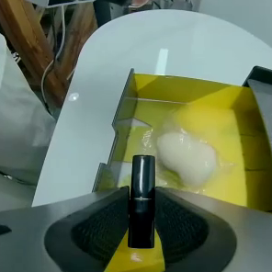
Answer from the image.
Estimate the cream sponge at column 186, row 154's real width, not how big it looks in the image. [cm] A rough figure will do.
~4 cm.
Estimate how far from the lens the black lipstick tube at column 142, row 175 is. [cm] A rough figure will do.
~12 cm.
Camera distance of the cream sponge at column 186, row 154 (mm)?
~111 mm.
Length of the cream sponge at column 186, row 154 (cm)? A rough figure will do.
~6 cm.
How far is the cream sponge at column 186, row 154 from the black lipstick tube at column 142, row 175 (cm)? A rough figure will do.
~4 cm.
